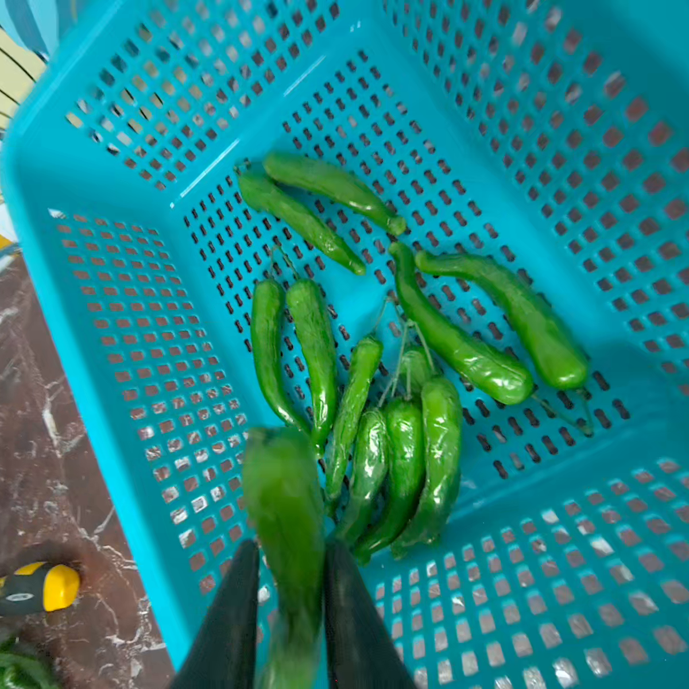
Query: To hide the part of the teal basket near (583, 139), which half of the photo should you cover, the right or left? Return JSON.
Result: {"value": "right"}
Query: If a depth cutoff kept only the closer of the yellow-and-black tool handle and the pepper near (488, 367), would the yellow-and-black tool handle be cut out? Return JSON.
Result: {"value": "yes"}
Query: If the gripper is at the image centre, which way, left or right, must it move in the image to get away from the yellow-and-black tool handle? Return JSON.
Result: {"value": "right"}
Query: If the yellow-and-black tool handle slides right in the image, does the sideways gap between it and the pepper near (488, 367) get smaller? Return JSON.
Result: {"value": "yes"}
Query: If you guide a person facing the camera toward the teal basket near (583, 139) by clock directions, with 12 straight ahead, is it closer to 3 o'clock or 9 o'clock? Return JSON.
Result: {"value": "9 o'clock"}
Query: If depth is the z coordinate along the optical axis, pointing away from the lens, is the depth of the pepper near (488, 367) lower than that of the yellow-and-black tool handle? Return JSON.
Result: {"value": "yes"}
